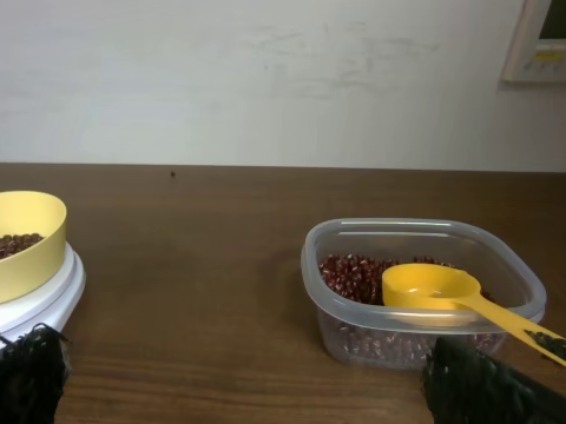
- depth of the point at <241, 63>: 54.4 cm
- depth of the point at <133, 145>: 59.8 cm
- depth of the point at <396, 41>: 53.9 cm
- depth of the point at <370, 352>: 28.0 cm
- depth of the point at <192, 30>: 51.8 cm
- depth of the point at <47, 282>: 30.0 cm
